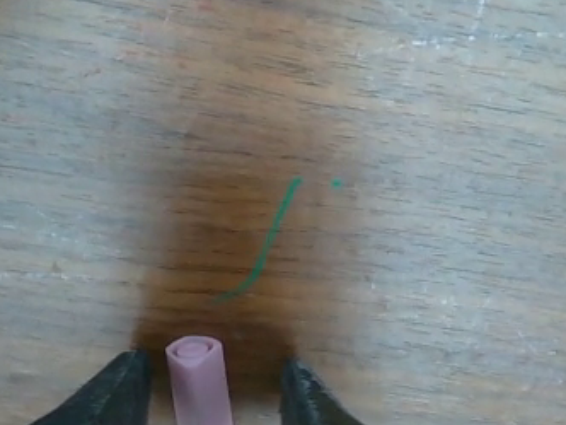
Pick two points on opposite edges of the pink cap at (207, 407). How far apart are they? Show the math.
Actual size: about 1.2 cm
Edge pixels: (176, 412), (229, 404)
Size in pixels = sqrt((229 - 176)^2 + (412 - 404)^2) = 54 px
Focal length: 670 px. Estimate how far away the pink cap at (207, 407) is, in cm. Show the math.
Depth = focal length * actual size / size in pixels = 670 * 1.2 / 54 = 14.9 cm
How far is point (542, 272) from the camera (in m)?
0.140
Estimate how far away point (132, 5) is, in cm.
12.3
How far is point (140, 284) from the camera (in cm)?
14.4
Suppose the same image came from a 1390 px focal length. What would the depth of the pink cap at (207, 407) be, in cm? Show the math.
Depth = focal length * actual size / size in pixels = 1390 * 1.2 / 54 = 30.9 cm
